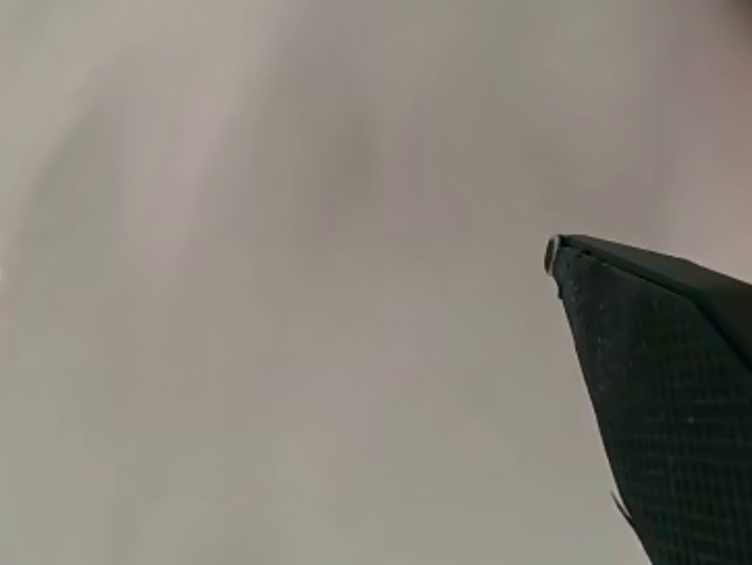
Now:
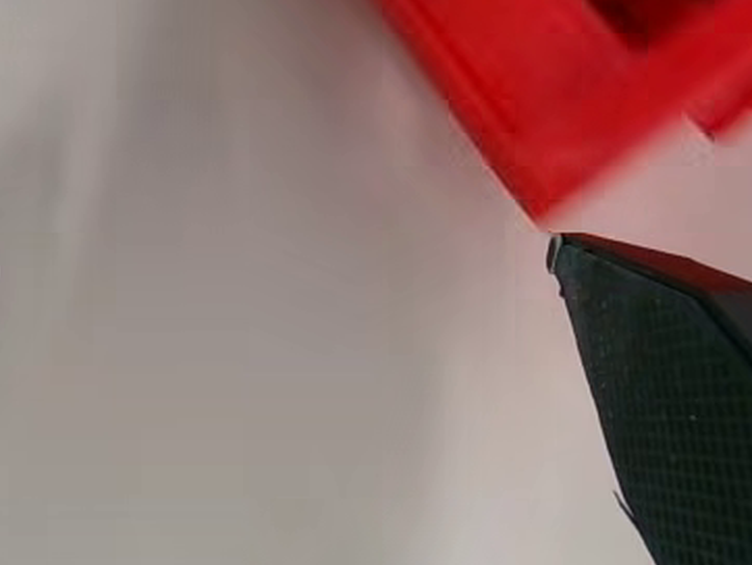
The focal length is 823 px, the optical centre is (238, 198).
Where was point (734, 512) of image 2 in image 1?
on the gripper
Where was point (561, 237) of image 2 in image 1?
on the gripper
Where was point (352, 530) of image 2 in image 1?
out of view
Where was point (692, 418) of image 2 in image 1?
on the gripper
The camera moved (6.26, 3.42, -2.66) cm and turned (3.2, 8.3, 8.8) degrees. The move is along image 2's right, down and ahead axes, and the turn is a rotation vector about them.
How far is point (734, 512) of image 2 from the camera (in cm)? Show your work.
In image 1: it moves with the camera, so can't triangulate
Estimated depth ≈ 6.8 cm
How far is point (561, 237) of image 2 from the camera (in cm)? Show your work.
In image 1: it moves with the camera, so can't triangulate
Estimated depth ≈ 10.2 cm
